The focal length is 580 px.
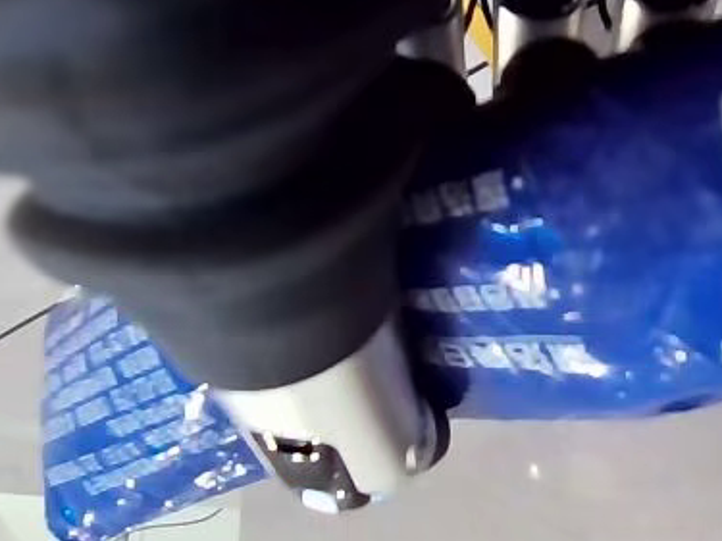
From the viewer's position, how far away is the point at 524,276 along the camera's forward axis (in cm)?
8.8

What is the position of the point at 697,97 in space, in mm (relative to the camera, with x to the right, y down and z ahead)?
(42, -22, 67)

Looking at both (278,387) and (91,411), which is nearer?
(278,387)

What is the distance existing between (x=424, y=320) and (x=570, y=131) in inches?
1.60

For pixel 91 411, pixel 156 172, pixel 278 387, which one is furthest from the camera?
pixel 91 411

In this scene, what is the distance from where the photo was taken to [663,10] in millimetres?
106

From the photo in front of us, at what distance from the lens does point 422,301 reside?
0.326 feet

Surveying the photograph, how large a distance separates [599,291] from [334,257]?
40 millimetres

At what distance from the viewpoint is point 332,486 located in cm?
10.2

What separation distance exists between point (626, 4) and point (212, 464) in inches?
5.13

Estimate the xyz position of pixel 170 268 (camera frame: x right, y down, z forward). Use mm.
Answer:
(-21, 0, 69)

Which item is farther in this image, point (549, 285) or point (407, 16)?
point (549, 285)

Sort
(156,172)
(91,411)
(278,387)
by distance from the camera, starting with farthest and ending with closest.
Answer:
1. (91,411)
2. (278,387)
3. (156,172)

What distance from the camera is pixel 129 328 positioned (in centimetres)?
14.0

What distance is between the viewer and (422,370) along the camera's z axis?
4.08 inches

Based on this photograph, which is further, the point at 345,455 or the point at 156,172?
the point at 345,455

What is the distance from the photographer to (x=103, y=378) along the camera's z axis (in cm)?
14.9

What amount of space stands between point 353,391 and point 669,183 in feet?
0.175

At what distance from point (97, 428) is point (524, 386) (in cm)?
10.6

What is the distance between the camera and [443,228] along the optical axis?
9.2 centimetres

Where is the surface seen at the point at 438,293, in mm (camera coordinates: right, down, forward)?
(13, 4, 97)

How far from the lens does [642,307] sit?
78mm
